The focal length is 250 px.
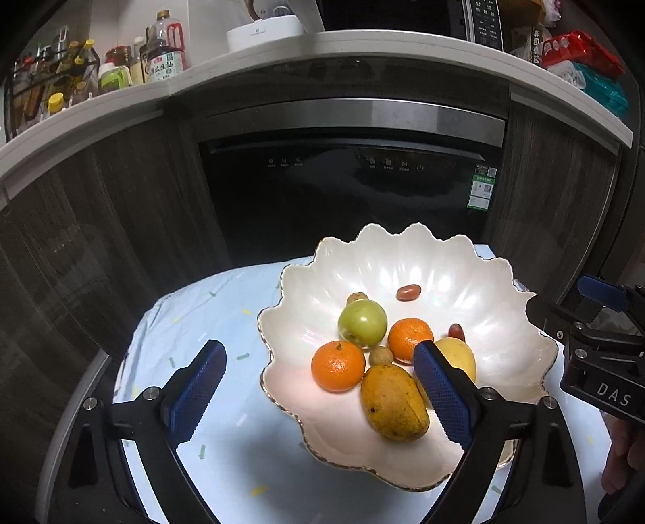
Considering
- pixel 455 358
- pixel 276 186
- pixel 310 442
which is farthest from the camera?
pixel 276 186

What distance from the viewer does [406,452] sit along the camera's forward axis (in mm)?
153

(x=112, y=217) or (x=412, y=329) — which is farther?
(x=112, y=217)

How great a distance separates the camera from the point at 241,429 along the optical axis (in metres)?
0.189

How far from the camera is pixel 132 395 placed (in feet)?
0.653

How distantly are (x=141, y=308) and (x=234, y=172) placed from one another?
342 mm

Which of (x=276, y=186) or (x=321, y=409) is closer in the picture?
(x=321, y=409)

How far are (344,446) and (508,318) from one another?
0.217 metres

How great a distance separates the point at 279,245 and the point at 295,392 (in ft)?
1.404

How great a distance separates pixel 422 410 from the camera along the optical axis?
0.165 m

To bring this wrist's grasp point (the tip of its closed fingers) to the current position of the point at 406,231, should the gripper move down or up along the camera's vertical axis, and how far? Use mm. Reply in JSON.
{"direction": "up", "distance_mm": 89}

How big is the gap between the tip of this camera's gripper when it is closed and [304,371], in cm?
9.4

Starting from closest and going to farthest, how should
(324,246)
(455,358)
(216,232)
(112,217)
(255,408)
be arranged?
(455,358) < (255,408) < (324,246) < (112,217) < (216,232)

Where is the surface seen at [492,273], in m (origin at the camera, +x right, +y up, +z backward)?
(0.205, 0.001, -0.242)

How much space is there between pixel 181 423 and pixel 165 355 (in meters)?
0.233

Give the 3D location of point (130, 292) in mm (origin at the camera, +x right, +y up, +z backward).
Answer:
(-364, -34, -376)

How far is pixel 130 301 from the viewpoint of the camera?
37.8 cm

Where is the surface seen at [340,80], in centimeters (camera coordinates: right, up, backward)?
(3.3, 30.4, -30.1)

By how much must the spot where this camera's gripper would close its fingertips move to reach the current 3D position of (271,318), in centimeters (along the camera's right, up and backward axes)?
(-4.2, -0.4, -8.3)

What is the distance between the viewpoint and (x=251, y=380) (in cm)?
22.9

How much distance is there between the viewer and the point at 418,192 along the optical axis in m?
0.396

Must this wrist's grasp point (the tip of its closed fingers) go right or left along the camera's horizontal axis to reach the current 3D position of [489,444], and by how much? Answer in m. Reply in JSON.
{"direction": "right", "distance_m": 0.047}

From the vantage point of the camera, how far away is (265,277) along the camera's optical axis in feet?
1.125

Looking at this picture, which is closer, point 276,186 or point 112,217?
point 112,217

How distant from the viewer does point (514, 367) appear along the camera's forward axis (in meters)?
0.178

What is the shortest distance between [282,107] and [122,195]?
32.5 centimetres

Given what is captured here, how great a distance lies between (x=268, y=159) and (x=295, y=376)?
0.390 m
